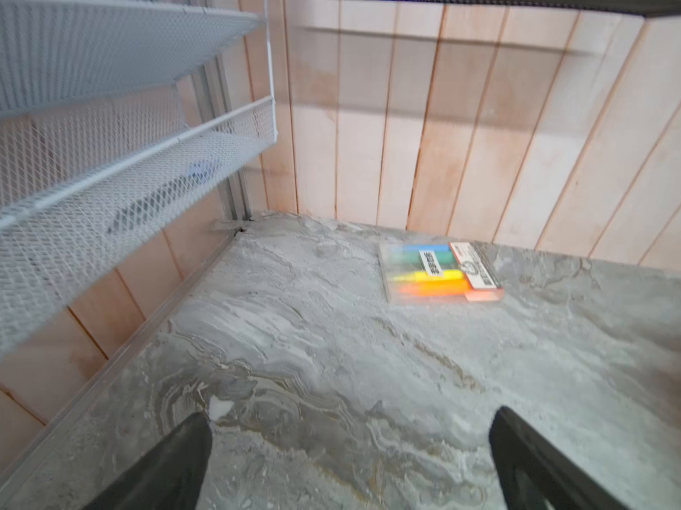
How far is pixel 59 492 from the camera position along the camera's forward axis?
0.645 ft

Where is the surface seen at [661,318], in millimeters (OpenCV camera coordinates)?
(372, 69, 317)

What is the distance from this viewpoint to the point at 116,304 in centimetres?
32.7

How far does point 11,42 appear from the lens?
0.478 ft

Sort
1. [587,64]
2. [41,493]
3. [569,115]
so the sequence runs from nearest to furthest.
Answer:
[41,493] < [587,64] < [569,115]

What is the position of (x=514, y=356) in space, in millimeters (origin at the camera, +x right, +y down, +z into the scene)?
(174, 95, 277)

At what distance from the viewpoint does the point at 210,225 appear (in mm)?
466

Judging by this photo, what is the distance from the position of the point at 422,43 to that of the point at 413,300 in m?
0.288

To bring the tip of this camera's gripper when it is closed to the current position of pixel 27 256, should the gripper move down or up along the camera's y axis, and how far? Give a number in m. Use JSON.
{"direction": "up", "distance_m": 0.053}

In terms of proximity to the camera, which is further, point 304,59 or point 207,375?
point 304,59

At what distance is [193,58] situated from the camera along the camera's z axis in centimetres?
28.6

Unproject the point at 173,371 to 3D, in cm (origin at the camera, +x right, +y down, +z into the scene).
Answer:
(-15.2, 10.0, 26.6)

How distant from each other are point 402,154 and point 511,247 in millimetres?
206

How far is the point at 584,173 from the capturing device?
0.375 meters

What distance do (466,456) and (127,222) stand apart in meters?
0.290

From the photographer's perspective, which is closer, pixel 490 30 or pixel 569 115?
pixel 490 30

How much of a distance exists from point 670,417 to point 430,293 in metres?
0.222

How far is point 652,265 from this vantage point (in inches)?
16.32

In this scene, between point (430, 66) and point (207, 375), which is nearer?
point (207, 375)

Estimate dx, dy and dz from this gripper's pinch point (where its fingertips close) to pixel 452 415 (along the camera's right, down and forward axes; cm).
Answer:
(9.2, 7.3, 14.2)

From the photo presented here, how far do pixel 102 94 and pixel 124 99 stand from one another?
23 millimetres

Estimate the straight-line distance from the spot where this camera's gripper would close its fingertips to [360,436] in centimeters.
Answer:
15.4

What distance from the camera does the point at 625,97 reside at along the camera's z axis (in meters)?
0.327

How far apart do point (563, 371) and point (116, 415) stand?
39.8 centimetres

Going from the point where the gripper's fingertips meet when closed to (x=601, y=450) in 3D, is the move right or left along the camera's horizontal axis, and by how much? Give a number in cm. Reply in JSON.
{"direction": "right", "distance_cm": 20.3}

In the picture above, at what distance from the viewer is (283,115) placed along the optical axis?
0.425 meters

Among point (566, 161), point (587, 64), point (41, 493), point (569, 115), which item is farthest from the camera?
point (566, 161)
